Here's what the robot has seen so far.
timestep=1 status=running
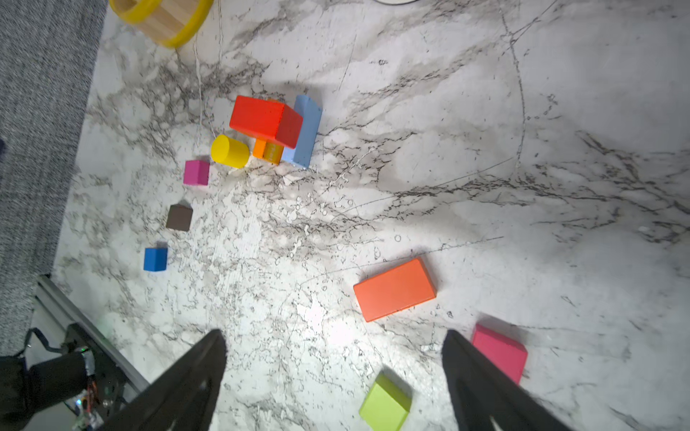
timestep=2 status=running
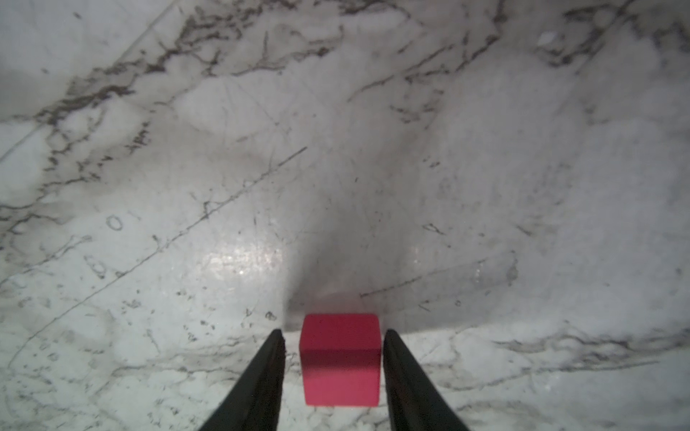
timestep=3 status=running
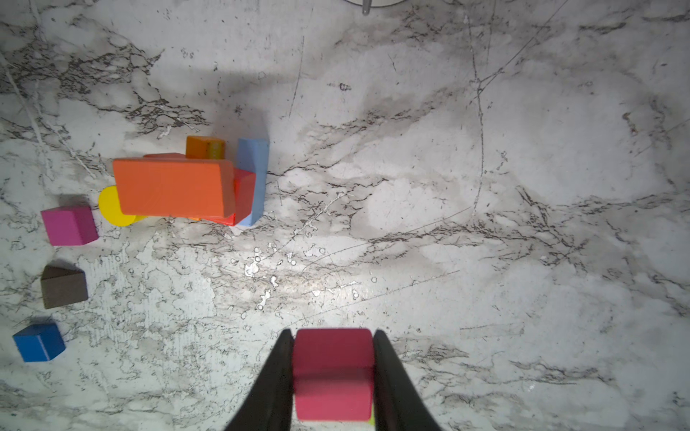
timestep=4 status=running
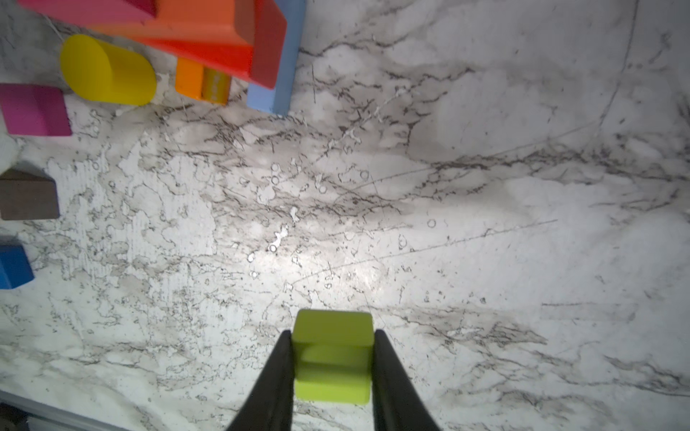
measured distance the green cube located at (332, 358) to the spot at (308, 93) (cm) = 13.2
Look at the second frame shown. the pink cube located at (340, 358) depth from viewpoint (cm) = 8.6
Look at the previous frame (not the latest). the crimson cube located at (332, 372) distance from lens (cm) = 7.9
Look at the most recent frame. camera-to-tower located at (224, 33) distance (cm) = 7.6
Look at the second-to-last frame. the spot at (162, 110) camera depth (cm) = 19.4
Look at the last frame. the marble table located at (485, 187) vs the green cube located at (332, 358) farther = marble table
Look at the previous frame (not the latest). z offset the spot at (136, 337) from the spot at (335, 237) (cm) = 3.6
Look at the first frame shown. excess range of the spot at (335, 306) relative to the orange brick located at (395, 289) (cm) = 3.6
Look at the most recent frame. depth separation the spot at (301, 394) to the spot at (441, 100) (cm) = 5.2
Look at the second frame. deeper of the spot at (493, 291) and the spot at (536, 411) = spot at (536, 411)
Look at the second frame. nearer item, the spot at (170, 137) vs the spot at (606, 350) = spot at (170, 137)
